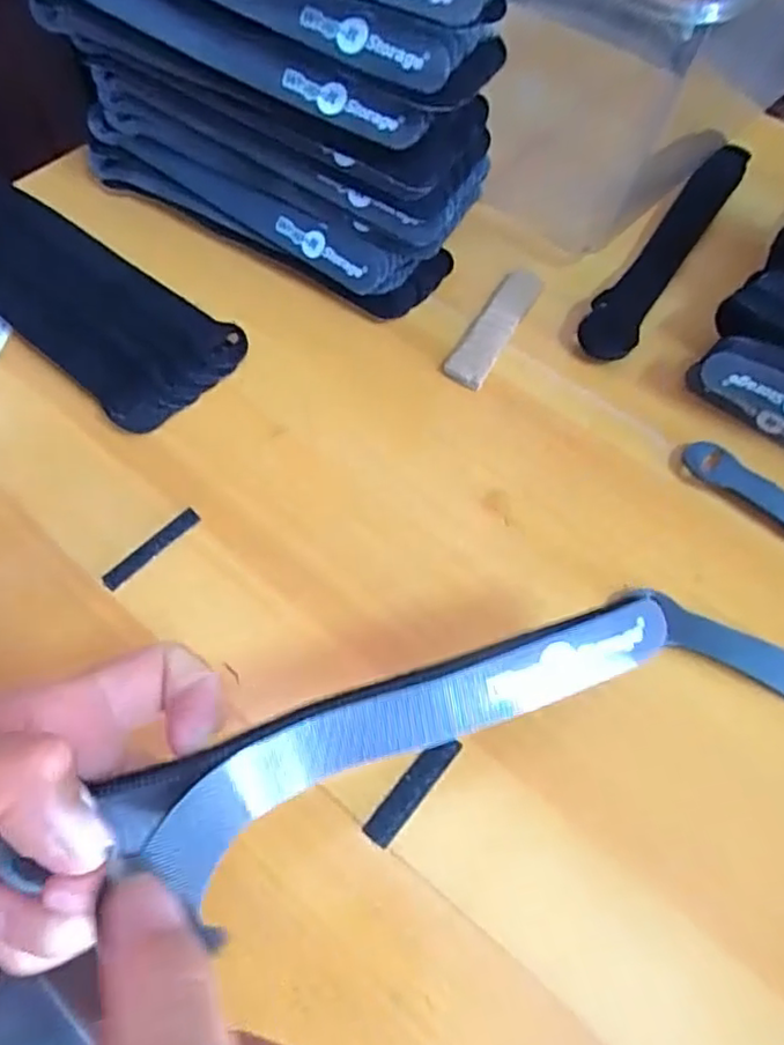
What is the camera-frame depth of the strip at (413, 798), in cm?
25.8
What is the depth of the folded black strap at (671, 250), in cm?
40.7
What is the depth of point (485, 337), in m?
0.37
